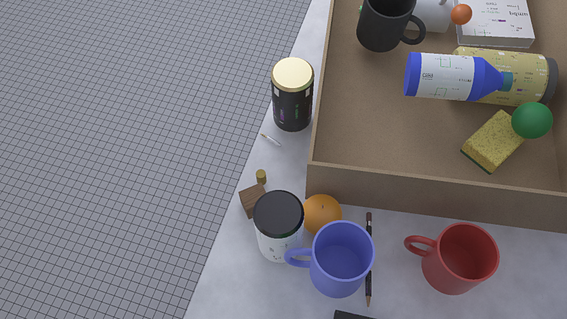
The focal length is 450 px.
Question: Not the pixel distance, the real one: how far is the can near (278, 224) from the bottle near (452, 77)?
A: 18.8 centimeters
B: 33.8 centimeters
C: 10.5 centimeters
D: 60.7 centimeters
Answer: B

Question: Estimate the true distance between the ball near (531, 120) and the spot at pixel (289, 126).
A: 56.6 centimeters
B: 23.9 centimeters
C: 87.2 centimeters
D: 36.8 centimeters
Answer: D

Question: Roughly how far is the spot at pixel (305, 121) from the spot at pixel (427, 240) in the actual scene?
A: 27.4 centimeters
B: 49.0 centimeters
C: 15.3 centimeters
Answer: A

Question: Can you tell if the spot at pixel (305, 121) is more than 40 centimeters away from the camera?
A: Yes
B: No
Answer: A

